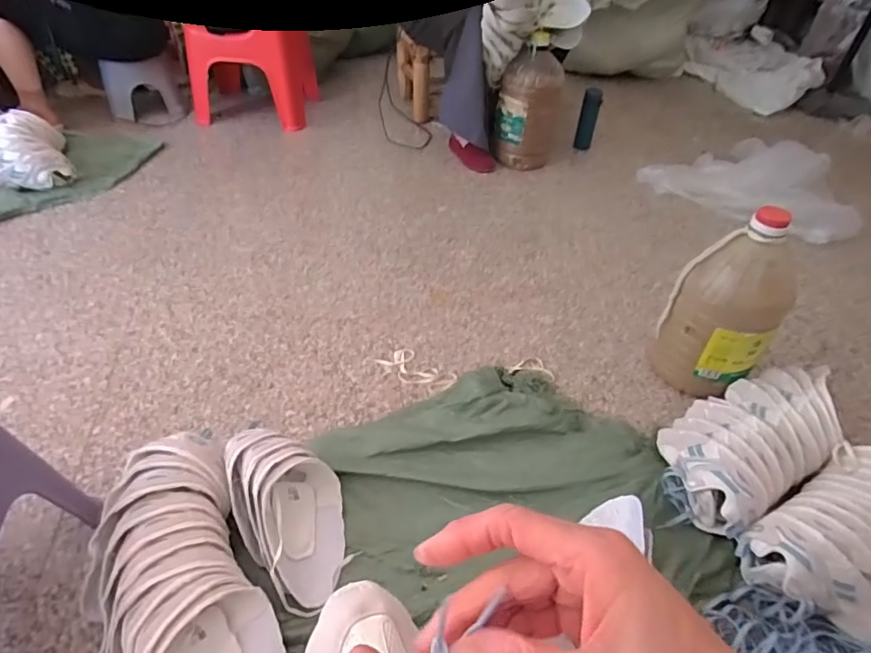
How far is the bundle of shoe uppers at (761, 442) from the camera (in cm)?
100.9
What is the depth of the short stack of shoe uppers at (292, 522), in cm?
88.2
